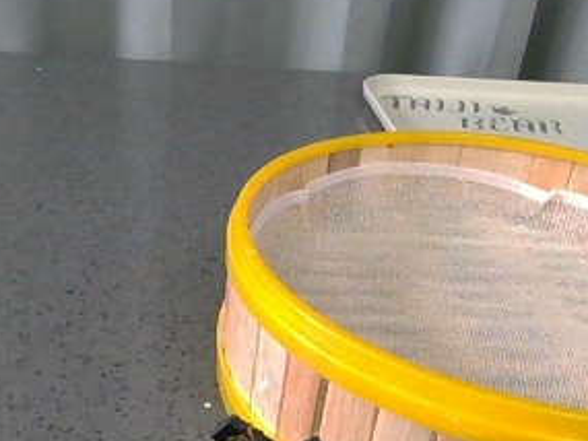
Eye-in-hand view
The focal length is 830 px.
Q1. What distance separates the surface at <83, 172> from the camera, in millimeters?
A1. 501 mm

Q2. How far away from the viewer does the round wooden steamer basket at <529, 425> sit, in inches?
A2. 8.7 in

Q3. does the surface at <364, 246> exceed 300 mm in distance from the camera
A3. yes

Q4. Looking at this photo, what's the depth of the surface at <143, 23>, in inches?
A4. 28.4 in

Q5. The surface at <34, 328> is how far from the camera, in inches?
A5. 13.4 in

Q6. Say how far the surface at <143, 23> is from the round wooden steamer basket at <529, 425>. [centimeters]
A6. 58.2 cm

